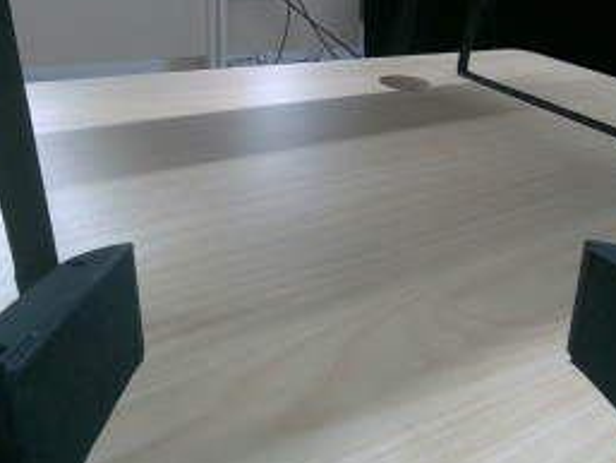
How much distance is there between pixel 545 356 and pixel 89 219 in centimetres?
22.1

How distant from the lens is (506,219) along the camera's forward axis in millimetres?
297

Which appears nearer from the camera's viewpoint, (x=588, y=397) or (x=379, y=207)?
(x=588, y=397)

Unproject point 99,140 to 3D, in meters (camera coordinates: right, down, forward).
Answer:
(-0.140, -0.061, 0.349)

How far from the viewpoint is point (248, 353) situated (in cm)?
19.1

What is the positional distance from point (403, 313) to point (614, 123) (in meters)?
0.386

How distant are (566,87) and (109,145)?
1.626ft

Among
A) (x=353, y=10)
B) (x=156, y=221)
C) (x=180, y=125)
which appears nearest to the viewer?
(x=156, y=221)

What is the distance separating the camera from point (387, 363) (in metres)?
0.190

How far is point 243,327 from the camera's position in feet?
0.664

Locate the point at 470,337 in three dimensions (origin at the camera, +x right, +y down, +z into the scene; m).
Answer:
(0.065, 0.042, 0.206)

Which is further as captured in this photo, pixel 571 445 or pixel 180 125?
pixel 180 125

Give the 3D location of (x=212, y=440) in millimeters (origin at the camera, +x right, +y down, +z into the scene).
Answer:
(-29, 63, 156)

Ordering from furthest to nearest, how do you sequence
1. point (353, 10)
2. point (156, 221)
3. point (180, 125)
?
point (353, 10), point (180, 125), point (156, 221)

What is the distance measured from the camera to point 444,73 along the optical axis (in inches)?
23.35

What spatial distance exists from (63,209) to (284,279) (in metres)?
0.130

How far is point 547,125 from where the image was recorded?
1.486 ft

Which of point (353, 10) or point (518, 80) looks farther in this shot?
point (353, 10)

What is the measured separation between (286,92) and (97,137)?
0.583 ft

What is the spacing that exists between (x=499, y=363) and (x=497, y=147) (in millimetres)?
240

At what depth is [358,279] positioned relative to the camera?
0.767 ft

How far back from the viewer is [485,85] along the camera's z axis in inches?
22.02

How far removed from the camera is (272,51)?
1.665 m
